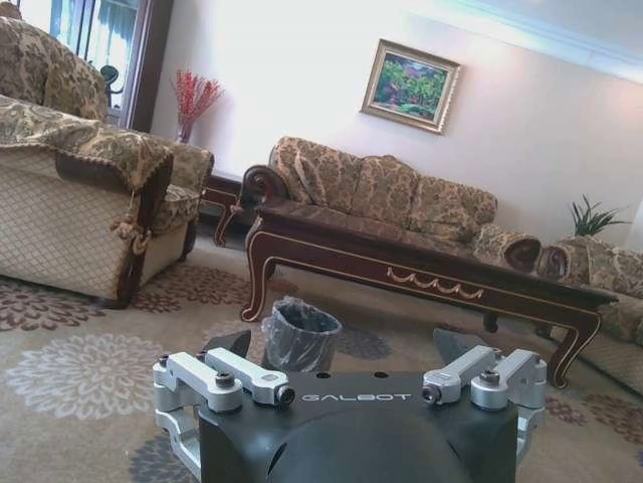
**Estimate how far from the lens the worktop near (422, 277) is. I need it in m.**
1.76

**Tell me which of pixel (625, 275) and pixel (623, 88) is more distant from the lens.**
pixel (623, 88)

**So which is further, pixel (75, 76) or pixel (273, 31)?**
pixel (273, 31)

